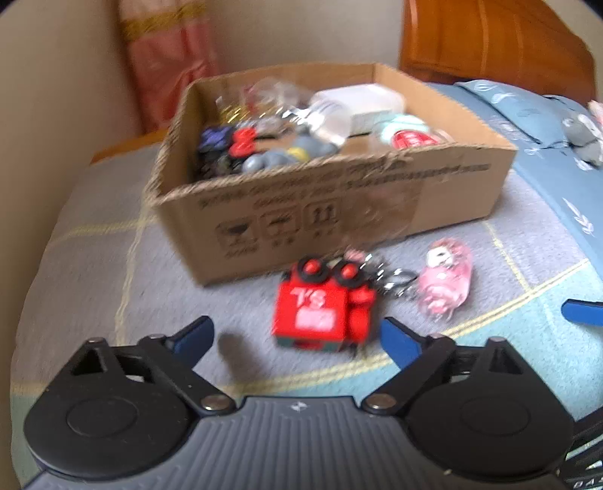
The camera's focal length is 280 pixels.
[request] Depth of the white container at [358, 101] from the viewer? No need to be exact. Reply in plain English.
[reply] From where the picture was taken, the white container at [358, 101] is about 23 cm away.
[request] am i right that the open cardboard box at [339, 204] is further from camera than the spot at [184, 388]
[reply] yes
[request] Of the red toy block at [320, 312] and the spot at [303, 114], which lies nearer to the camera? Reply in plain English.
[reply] Of the red toy block at [320, 312] and the spot at [303, 114], the one in front from the camera's view is the red toy block at [320, 312].
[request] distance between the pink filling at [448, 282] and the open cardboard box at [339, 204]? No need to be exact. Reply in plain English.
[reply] The pink filling at [448, 282] and the open cardboard box at [339, 204] are 8 cm apart.
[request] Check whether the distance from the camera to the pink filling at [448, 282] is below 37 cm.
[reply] yes
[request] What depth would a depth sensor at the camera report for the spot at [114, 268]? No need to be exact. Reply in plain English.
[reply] The photo places the spot at [114, 268] at a depth of 19 cm.
